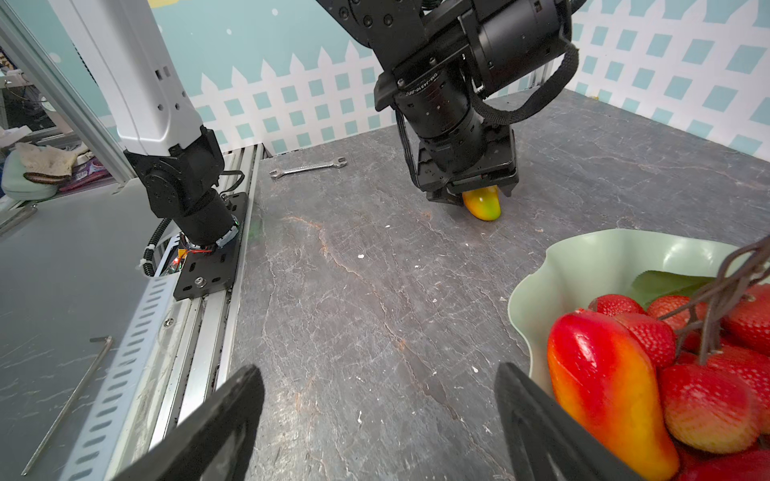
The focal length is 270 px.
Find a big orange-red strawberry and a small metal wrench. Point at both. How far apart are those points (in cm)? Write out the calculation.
Big orange-red strawberry: pixel (653, 333), depth ≈ 16.3 cm
Small metal wrench: pixel (341, 161), depth ≈ 52.2 cm
Gap in the image plane ≈ 30.2 cm
Depth gap = 52.2 - 16.3 = 35.9 cm
Distance = sqrt(gap in the image plane^2 + depth gap^2) = sqrt(30.2^2 + 35.9^2) = 46.9 cm
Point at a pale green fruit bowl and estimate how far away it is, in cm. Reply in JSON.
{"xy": [592, 266], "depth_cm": 23.5}
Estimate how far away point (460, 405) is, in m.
0.215
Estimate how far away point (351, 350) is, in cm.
26.0
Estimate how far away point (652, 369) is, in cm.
14.2
